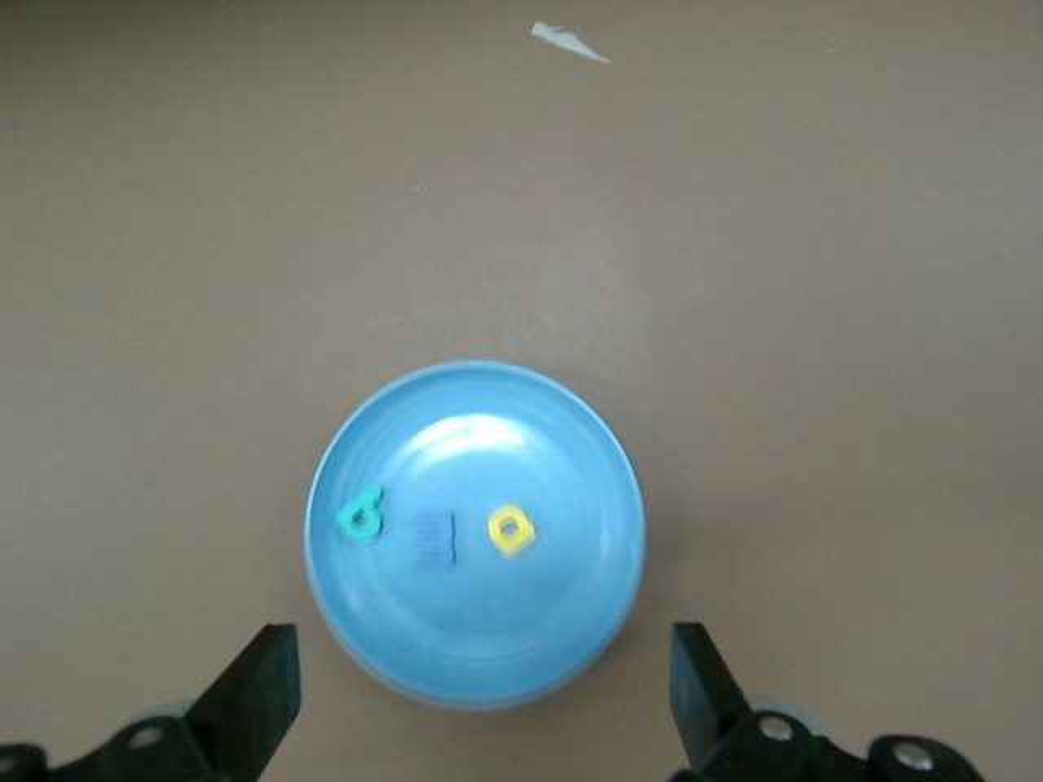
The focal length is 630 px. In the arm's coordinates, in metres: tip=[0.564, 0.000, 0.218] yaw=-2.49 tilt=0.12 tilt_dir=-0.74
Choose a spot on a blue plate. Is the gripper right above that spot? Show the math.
Blue plate: at (476, 522)
Where the gripper would land: (518, 509)
Gap right in the picture ≈ -0.026 m
Gap up in the picture ≈ -0.008 m
Picture right, in the arm's axes = (cos(yaw), sin(yaw)) = (cos(-2.49), sin(-2.49)) = (-0.795, -0.606)
Picture up, in the arm's axes = (-sin(yaw), cos(yaw)) = (0.606, -0.795)
Move = gap right × picture right + gap up × picture up = -0.026 × (-0.795, -0.606) + (-0.008) × (0.606, -0.795) = (0.016, 0.022) m
New position = tip + move = (0.564, 0.000) + (0.016, 0.022) = (0.580, 0.022) m
Distance to move = √(0.016² + 0.022²) = 0.027 m
Lined up (within 0.02 m)? 0.027 ≥ 0.02, so no
